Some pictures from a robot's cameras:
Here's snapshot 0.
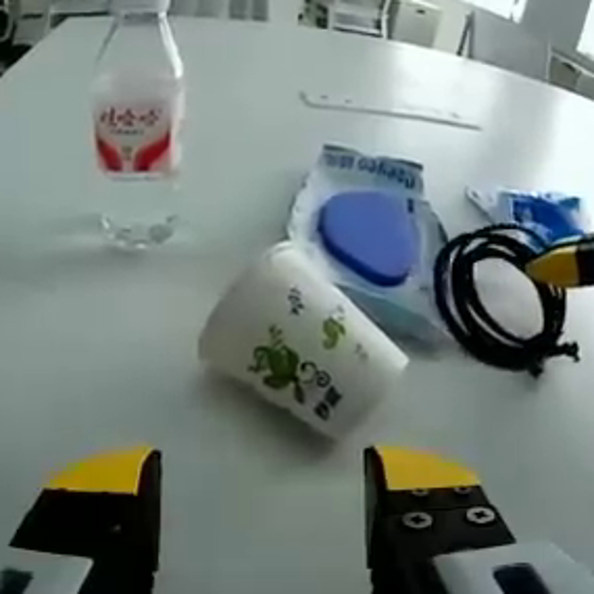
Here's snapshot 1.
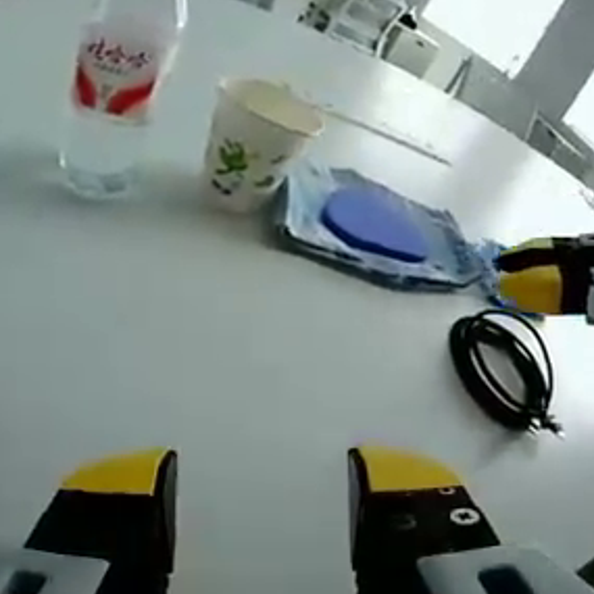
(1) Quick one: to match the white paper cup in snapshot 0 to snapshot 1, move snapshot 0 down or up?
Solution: Up.
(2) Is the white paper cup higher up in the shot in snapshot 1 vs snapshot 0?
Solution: Yes.
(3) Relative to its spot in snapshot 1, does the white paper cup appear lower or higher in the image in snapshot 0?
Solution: Lower.
